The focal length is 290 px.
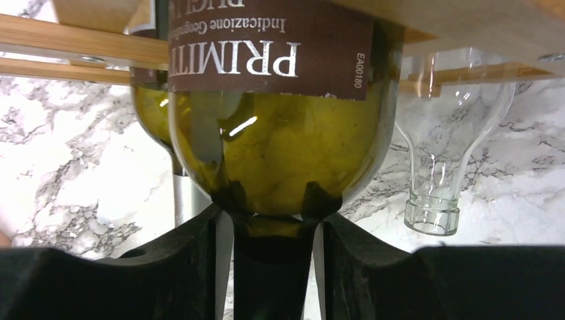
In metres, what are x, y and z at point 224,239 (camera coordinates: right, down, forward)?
(-0.025, 0.033, 0.123)

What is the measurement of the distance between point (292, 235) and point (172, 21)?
7.6cm

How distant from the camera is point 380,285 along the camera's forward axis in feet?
0.161

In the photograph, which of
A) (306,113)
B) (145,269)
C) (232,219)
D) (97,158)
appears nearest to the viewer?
(145,269)

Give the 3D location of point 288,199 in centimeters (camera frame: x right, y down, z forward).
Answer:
(0.1, 1.1, 8.5)

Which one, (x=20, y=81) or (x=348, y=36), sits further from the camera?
(x=20, y=81)

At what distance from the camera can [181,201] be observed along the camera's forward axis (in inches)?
7.16

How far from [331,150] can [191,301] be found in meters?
0.058

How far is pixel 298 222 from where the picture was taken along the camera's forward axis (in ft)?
0.305

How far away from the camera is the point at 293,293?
109 millimetres

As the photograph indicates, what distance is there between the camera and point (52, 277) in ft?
0.121

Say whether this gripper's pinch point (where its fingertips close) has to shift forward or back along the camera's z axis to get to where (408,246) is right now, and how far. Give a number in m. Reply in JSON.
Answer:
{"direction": "forward", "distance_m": 0.097}

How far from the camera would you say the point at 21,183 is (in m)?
0.329

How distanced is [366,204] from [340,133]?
0.604 feet

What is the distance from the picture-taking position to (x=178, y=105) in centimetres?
8.5

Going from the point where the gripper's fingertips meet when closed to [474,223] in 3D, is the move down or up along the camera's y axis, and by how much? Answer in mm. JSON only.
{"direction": "down", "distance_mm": 31}

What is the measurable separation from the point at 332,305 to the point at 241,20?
0.085 m

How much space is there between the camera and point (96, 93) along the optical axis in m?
0.292

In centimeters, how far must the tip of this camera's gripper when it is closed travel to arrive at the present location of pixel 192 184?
5.9

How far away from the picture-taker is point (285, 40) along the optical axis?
0.070 m

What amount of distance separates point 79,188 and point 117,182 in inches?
2.00

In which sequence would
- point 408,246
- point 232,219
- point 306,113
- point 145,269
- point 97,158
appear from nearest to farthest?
1. point 145,269
2. point 306,113
3. point 232,219
4. point 408,246
5. point 97,158

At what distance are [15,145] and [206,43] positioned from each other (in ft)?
1.243

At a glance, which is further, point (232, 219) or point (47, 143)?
point (47, 143)

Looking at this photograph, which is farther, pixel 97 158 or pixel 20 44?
pixel 97 158

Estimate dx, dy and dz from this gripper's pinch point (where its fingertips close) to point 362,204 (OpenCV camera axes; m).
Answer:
(0.073, 0.018, 0.101)

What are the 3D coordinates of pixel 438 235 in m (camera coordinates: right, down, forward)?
(0.127, 0.061, 0.237)
